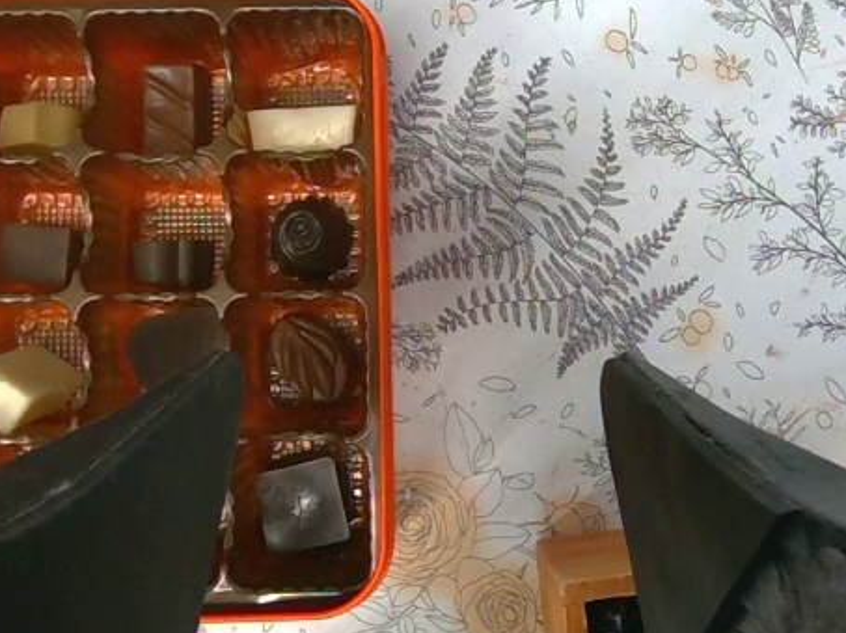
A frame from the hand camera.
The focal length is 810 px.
Edge to edge, the ridged round chocolate seen at (x=310, y=354) spans 27 mm.
As far as I can tell, the ridged round chocolate seen at (x=310, y=354) is 267 mm from the camera.
Looking through the camera, the glossy orange box is about 265 mm away.
